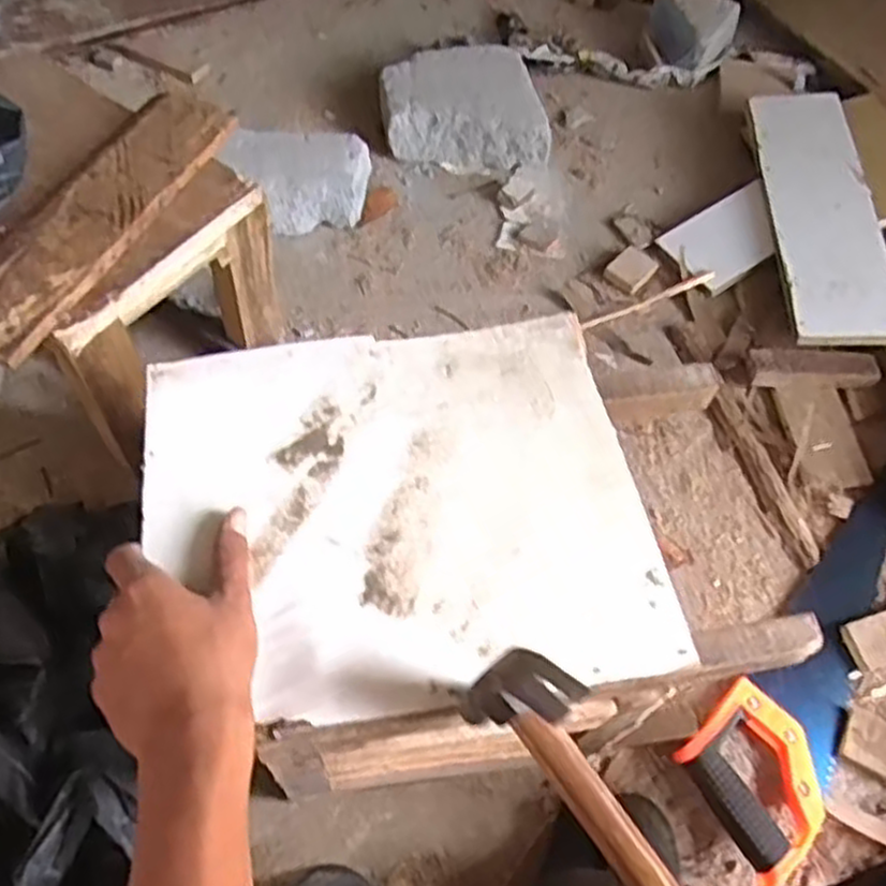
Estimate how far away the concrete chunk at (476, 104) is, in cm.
109.8
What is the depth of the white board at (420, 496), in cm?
51.8
